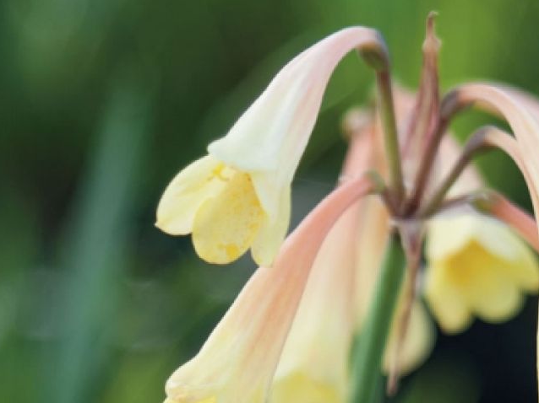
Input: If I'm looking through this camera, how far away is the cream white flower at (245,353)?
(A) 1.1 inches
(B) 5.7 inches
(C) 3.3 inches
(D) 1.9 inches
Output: B
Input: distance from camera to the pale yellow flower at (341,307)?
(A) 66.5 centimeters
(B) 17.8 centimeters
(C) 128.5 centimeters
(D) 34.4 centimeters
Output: B
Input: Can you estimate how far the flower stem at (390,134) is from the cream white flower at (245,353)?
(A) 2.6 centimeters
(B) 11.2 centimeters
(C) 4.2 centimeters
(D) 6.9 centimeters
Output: A
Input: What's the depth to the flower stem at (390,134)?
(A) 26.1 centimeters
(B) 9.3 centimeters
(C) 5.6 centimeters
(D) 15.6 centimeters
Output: D
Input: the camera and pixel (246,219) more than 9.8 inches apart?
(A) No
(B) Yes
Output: A
